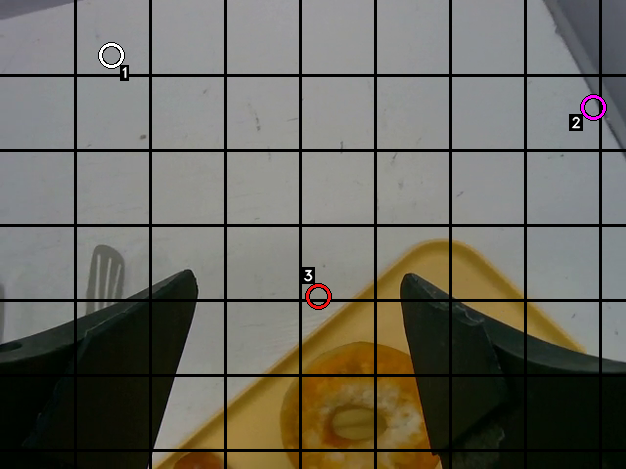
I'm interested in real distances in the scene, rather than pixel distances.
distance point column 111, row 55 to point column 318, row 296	35.0 cm
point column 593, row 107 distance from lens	30.4 cm
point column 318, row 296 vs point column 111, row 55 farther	point column 111, row 55
